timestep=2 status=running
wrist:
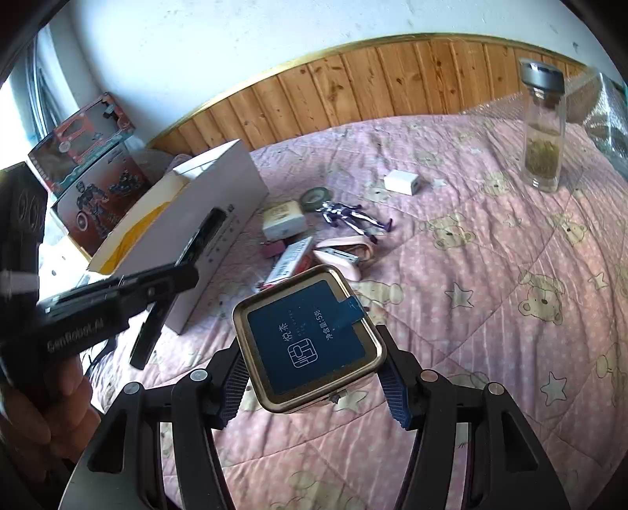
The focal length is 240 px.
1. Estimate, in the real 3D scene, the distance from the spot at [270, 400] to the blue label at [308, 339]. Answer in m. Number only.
0.025
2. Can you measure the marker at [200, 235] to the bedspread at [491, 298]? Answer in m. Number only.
0.242
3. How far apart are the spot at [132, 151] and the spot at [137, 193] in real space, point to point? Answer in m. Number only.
0.198
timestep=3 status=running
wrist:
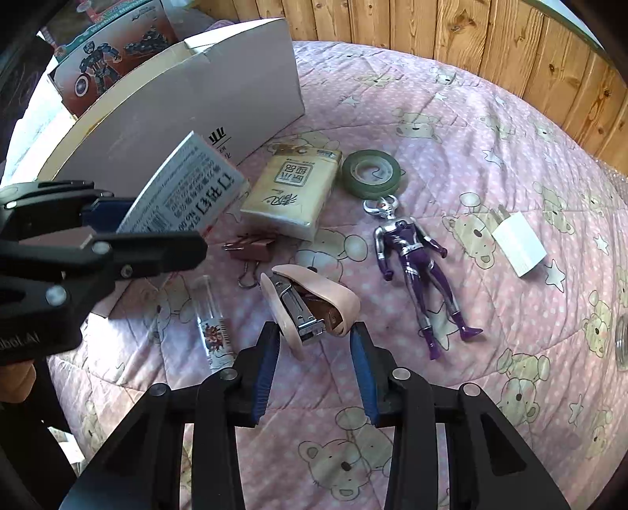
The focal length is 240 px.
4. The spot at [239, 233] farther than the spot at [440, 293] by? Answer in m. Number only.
0.039
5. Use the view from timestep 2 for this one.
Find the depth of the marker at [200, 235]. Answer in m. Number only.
0.161
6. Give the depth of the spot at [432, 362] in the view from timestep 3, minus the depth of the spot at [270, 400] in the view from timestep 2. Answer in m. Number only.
0.055
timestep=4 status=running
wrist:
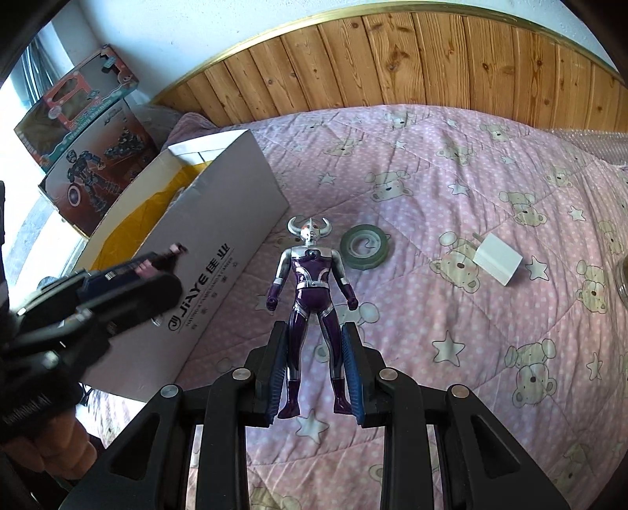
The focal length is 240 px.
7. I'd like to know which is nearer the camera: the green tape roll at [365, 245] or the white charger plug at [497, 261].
white charger plug
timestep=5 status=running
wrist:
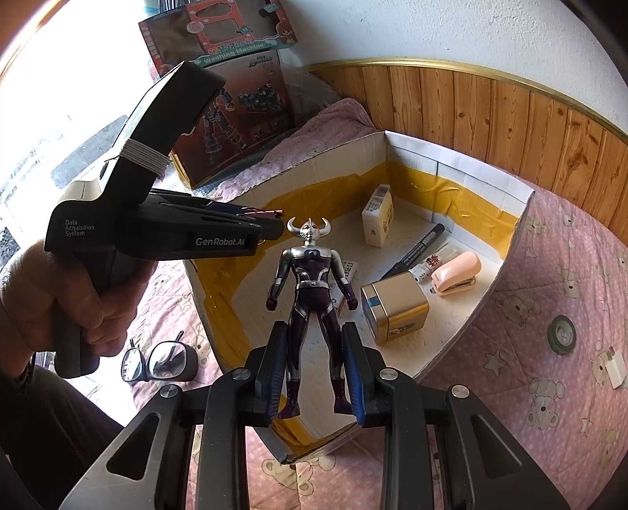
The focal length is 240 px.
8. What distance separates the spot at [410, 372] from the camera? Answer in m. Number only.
0.199
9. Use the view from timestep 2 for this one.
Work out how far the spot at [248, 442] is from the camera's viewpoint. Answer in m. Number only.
0.157
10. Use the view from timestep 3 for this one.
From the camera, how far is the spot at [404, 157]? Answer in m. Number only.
0.188
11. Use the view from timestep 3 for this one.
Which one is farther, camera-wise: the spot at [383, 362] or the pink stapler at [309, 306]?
pink stapler at [309, 306]
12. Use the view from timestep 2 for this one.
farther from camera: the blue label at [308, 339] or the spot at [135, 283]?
spot at [135, 283]
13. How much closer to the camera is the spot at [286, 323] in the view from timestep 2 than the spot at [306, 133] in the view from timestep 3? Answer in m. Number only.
0.132
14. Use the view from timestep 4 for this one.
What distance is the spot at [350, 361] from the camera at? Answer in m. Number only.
0.092
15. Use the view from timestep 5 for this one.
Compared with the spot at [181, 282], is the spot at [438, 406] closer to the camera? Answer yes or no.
yes
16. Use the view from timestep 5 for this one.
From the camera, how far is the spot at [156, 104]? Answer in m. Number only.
0.072
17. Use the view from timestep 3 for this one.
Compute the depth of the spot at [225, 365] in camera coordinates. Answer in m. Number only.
0.133
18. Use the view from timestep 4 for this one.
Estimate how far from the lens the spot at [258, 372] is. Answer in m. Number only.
0.081
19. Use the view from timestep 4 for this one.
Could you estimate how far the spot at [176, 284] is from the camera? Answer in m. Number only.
0.097
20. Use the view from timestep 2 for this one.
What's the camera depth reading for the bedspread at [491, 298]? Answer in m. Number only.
0.168
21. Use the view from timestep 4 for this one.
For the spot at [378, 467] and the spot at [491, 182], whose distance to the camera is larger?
spot at [491, 182]
